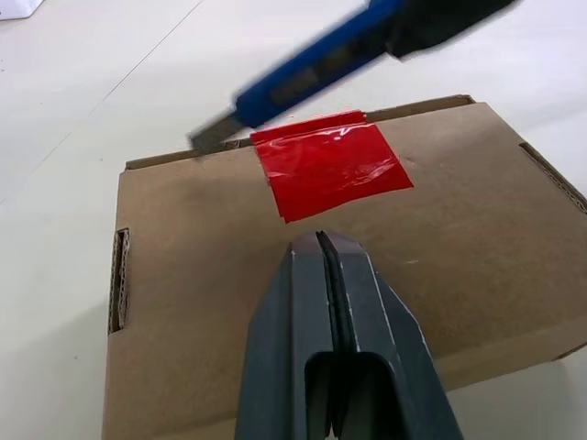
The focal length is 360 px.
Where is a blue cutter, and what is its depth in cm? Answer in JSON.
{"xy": [312, 69], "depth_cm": 12.7}
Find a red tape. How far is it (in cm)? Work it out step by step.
Location: (330, 163)
Opposite edges: (268, 179), (388, 144)
Size in pixels = √((388 - 268)² + (179 - 144)²) = 125 px
Actual size ≈ 4.9 cm
Depth = focal length · actual size / size in pixels = 360 · 4.9 / 125 = 14.1 cm
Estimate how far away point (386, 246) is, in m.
0.11
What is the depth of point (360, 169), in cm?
13.4
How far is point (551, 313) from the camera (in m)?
0.09
